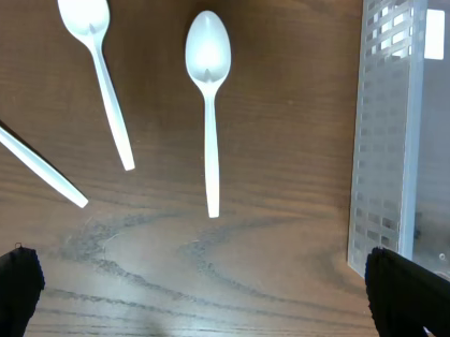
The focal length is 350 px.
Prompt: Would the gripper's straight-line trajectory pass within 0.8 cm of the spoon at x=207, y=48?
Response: No

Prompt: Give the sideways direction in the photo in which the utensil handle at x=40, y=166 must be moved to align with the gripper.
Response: Right

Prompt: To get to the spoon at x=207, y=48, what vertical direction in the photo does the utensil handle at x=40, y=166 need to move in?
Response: Up

